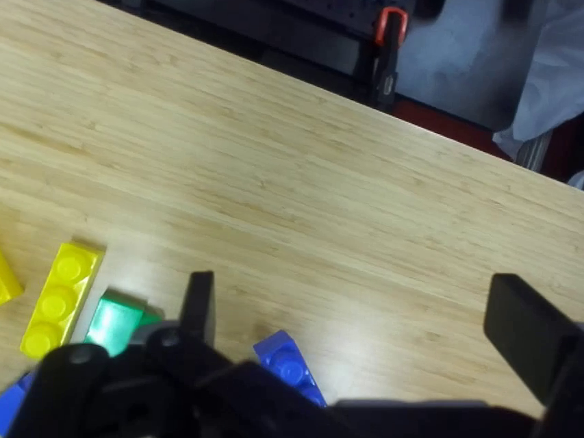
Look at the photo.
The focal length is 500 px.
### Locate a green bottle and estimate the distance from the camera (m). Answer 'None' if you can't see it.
None

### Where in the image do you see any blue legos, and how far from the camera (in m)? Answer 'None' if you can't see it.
(289, 366), 0.39 metres

